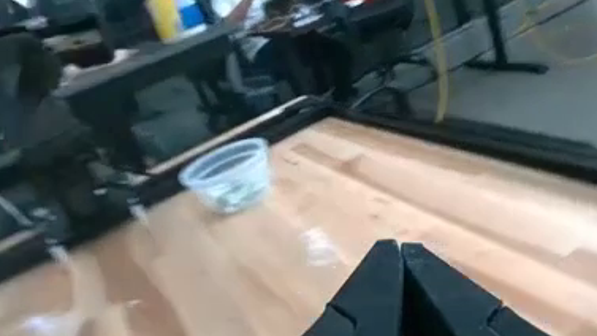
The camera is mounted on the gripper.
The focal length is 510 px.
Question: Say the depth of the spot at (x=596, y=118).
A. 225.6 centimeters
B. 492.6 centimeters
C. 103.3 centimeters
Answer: A.

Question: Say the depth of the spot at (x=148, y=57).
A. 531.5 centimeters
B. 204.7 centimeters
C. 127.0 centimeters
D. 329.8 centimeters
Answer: C.

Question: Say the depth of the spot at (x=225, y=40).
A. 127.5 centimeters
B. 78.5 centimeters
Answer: A.

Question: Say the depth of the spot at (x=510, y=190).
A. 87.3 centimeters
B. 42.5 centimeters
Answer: B.

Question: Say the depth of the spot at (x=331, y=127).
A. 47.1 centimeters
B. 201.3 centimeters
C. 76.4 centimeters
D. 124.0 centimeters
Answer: C.

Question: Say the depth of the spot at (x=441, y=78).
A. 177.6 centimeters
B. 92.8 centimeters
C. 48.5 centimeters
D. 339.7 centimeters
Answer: D.

